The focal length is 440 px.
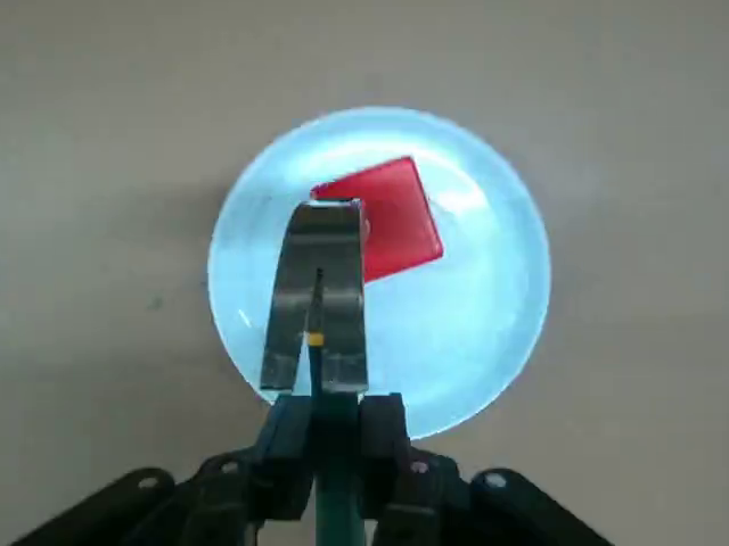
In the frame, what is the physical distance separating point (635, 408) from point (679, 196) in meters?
0.129

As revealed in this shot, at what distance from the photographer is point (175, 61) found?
9.48 inches

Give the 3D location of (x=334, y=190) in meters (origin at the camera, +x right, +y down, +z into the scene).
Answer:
(-0.016, -0.040, 0.203)

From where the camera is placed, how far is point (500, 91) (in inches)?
9.40

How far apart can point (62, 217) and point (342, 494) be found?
24.0 centimetres

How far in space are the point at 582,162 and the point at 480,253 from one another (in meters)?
0.075

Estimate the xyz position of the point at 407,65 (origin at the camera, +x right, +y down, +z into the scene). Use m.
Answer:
(0.021, -0.115, 0.238)

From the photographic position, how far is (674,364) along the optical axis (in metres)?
0.262

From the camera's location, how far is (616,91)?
9.32 inches

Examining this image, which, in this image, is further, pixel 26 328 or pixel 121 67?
pixel 26 328

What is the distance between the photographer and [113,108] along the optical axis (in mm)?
246

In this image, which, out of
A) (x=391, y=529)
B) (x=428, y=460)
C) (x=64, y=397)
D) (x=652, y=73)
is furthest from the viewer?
(x=64, y=397)

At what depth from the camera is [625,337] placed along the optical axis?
0.260m

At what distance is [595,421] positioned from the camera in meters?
0.269

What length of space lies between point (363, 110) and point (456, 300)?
0.117 m

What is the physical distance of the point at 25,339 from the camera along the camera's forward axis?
0.271m

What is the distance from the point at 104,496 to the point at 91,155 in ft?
0.736

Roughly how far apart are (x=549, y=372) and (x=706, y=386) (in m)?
0.095

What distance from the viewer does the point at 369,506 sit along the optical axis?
0.370 feet

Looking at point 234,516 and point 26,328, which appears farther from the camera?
point 26,328

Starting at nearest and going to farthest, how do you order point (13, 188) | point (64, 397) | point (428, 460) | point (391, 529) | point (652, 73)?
point (391, 529)
point (428, 460)
point (652, 73)
point (13, 188)
point (64, 397)

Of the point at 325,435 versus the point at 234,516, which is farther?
the point at 325,435

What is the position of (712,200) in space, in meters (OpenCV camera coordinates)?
(0.193, -0.043, 0.245)
